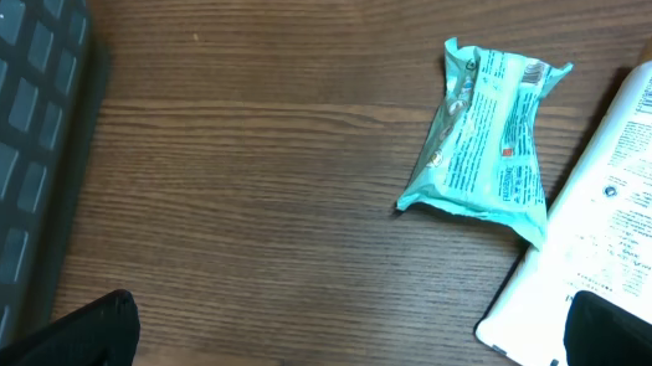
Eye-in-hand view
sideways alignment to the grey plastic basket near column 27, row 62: Left: 16.2 centimeters
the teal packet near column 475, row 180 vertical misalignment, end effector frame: Down: 2.8 centimeters
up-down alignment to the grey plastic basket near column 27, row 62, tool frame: Up: 3.3 centimeters
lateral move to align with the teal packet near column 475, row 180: Right: 7.0 centimeters
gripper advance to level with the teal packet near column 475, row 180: 12.4 centimeters
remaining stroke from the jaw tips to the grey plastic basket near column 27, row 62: 13.6 centimeters
